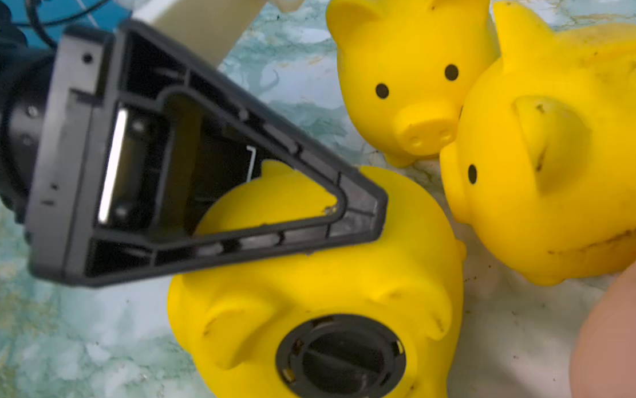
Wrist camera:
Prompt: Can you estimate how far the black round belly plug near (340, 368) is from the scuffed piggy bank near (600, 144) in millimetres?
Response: 115 mm

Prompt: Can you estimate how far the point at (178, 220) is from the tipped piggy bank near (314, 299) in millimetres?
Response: 47 mm

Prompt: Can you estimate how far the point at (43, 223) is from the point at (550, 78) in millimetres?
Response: 161 mm

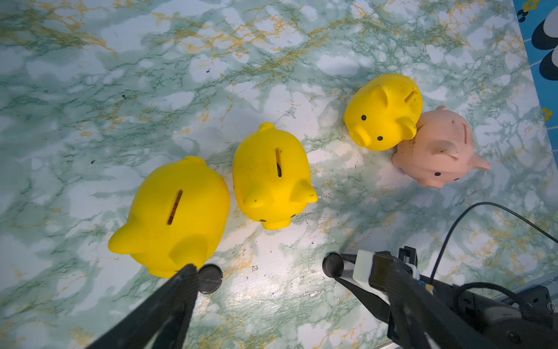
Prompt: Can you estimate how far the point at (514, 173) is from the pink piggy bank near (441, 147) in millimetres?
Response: 346 mm

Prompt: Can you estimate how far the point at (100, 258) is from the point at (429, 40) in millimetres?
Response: 683 mm

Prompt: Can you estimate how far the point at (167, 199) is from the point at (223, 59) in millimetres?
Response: 232 mm

